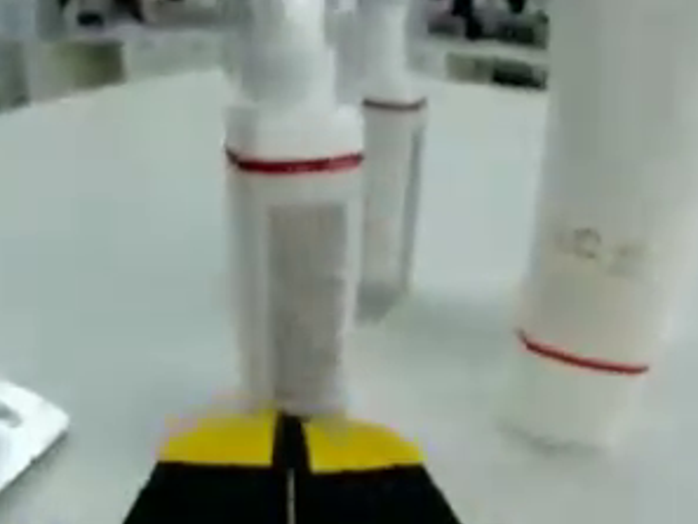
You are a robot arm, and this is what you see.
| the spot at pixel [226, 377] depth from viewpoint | 16 cm. |
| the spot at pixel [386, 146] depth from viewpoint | 17 cm. |
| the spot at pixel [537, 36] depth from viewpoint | 349 cm. |
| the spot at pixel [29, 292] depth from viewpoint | 19 cm. |
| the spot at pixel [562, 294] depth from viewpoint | 12 cm. |
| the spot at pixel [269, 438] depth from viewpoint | 9 cm. |
